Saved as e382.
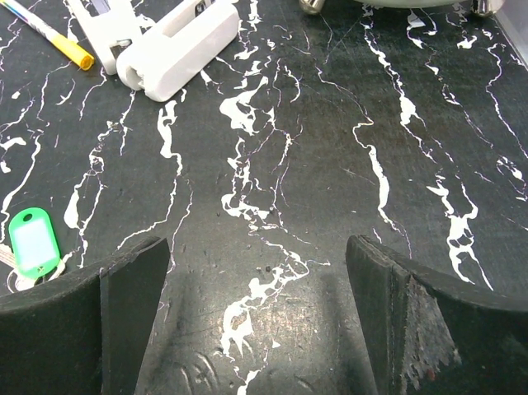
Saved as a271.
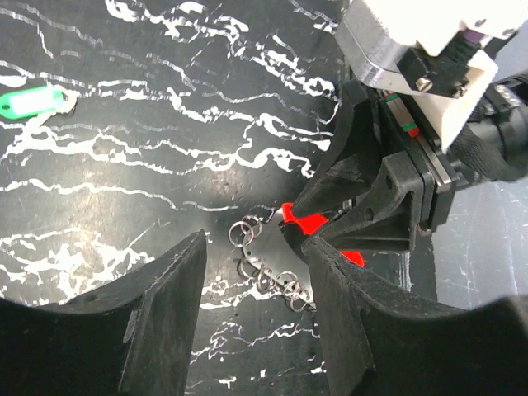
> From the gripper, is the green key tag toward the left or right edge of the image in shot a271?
Left.
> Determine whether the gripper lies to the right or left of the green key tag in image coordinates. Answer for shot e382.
Right.
